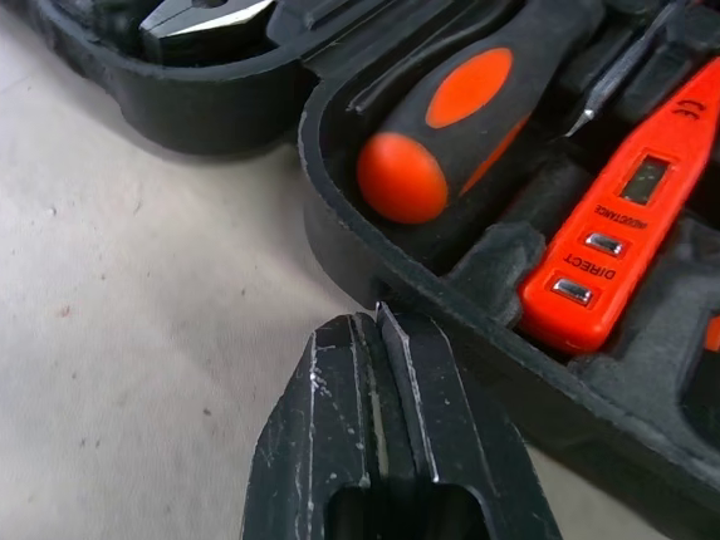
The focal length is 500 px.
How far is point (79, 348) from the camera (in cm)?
10.5
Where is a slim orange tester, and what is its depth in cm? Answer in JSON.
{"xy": [626, 214], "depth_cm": 10.2}
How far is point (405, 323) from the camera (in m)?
0.09
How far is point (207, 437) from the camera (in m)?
0.10
